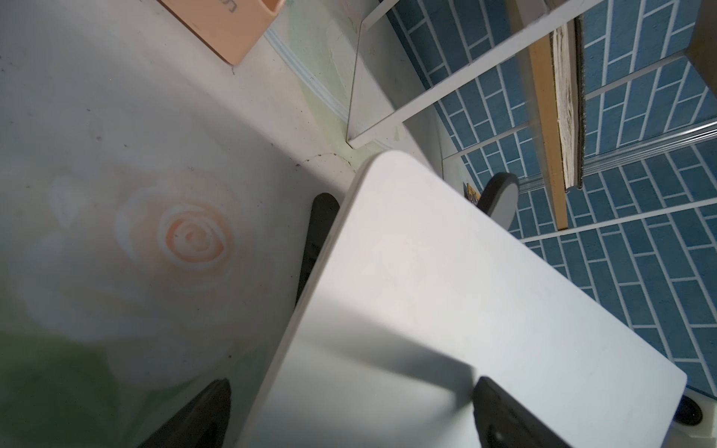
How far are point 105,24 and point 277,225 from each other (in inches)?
4.41

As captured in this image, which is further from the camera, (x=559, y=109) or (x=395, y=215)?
(x=559, y=109)

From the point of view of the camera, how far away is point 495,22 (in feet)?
1.41

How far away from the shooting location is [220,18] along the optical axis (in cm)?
12.6

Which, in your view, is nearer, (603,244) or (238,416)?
(238,416)

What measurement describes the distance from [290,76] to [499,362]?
0.21 m

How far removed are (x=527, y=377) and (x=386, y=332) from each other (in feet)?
0.24

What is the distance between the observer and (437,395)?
83mm

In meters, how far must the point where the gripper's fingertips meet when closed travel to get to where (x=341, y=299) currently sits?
0.04

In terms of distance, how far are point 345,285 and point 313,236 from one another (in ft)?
0.36

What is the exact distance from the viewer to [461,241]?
0.283 ft

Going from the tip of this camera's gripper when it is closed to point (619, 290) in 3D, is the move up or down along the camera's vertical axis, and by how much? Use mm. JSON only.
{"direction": "down", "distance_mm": 72}

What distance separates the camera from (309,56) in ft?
0.72

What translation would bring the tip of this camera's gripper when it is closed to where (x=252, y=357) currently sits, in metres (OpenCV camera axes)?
(-0.052, 0.010, 0.036)

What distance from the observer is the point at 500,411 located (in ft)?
0.24

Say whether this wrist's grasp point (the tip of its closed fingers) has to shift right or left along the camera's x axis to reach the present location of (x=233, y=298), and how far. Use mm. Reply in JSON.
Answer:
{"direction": "left", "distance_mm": 62}

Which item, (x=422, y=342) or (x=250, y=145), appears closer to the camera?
(x=422, y=342)

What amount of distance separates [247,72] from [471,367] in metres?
0.20

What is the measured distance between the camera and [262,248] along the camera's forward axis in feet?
0.49

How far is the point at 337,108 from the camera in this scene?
237 millimetres

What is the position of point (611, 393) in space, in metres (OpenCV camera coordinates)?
(0.142, 0.081, 0.137)

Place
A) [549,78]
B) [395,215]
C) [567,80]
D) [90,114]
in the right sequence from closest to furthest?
[395,215] → [90,114] → [549,78] → [567,80]

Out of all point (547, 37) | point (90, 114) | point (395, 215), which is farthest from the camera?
point (547, 37)

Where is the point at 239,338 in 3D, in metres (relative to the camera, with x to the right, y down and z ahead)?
(-0.058, 0.050, 0.129)

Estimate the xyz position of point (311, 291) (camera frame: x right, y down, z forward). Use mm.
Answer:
(-11, 14, 67)

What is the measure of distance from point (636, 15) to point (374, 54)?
455 millimetres

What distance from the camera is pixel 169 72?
126 mm
